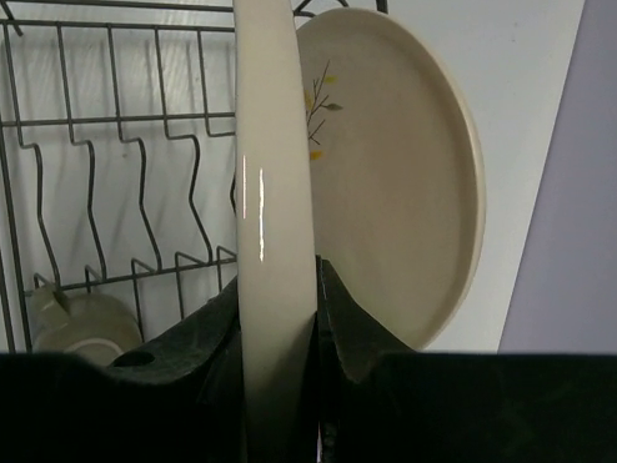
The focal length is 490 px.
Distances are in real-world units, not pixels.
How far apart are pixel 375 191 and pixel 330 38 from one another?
95 mm

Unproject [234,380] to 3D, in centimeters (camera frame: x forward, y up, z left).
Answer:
(8.1, -2.4, 1.2)

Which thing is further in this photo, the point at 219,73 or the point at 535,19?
the point at 535,19

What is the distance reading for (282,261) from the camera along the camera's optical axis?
9.8 centimetres

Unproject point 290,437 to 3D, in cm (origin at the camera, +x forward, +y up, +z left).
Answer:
(9.7, -4.0, 0.4)

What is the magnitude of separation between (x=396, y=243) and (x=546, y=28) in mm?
385

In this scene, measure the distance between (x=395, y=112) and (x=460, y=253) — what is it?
0.263 ft

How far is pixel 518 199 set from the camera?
0.52 metres

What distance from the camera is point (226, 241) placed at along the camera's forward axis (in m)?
0.39

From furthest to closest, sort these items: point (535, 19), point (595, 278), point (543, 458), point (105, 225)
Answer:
1. point (535, 19)
2. point (595, 278)
3. point (105, 225)
4. point (543, 458)

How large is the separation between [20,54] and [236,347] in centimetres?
32.1

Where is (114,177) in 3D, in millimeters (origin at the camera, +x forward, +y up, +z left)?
(350, 39, 139)

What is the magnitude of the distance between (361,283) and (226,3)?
0.779 ft

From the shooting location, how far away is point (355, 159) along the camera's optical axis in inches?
11.29

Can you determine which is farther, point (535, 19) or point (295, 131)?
point (535, 19)

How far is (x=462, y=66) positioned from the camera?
0.47 meters

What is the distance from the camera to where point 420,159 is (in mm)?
248

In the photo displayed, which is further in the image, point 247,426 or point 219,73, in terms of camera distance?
point 219,73

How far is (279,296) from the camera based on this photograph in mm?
98

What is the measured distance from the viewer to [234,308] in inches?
3.98

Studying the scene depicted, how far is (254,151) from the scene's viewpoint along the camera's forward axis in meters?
0.10

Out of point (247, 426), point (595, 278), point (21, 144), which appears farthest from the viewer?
point (595, 278)

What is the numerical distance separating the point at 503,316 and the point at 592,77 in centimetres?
26.8
